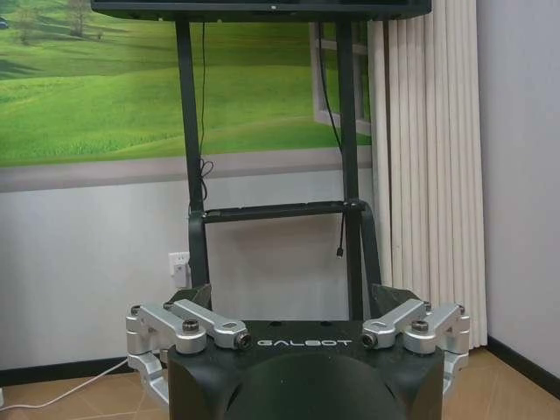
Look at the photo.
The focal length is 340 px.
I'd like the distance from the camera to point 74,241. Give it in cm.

120.5 centimetres

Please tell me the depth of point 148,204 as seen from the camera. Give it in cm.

121.8 centimetres

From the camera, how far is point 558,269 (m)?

0.970 metres

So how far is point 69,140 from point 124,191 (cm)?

24.8 centimetres

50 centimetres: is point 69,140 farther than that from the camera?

Yes

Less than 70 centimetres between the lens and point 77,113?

No

